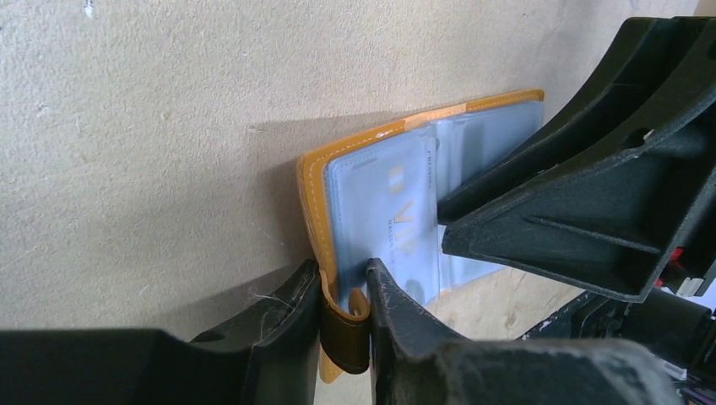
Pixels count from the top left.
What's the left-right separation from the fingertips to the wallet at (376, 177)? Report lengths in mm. 13 mm to the right
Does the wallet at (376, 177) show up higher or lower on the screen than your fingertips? higher
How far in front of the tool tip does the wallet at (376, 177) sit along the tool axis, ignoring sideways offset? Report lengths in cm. around 2.5 cm
